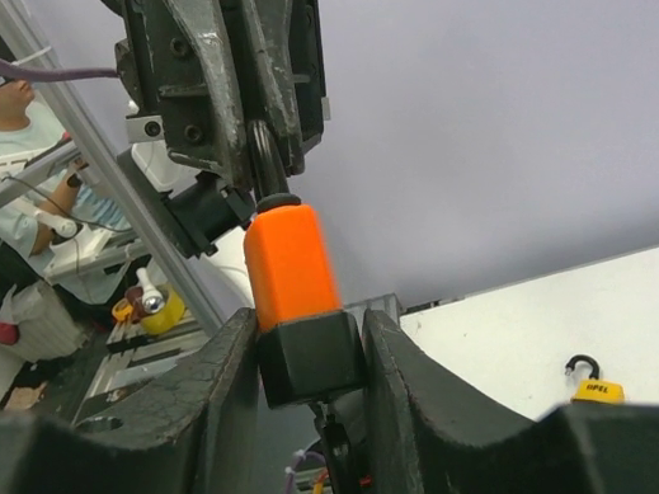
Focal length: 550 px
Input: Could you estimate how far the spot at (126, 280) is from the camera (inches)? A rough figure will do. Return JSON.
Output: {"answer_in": 58}
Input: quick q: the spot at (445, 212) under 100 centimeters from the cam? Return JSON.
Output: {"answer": true}
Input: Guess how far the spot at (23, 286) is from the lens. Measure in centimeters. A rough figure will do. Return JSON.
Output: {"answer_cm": 249}
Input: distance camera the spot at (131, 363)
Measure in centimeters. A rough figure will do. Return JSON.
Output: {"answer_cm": 102}
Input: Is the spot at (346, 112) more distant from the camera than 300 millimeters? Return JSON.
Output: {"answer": true}
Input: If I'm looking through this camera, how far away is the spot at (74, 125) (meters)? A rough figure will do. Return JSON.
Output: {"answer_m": 0.72}
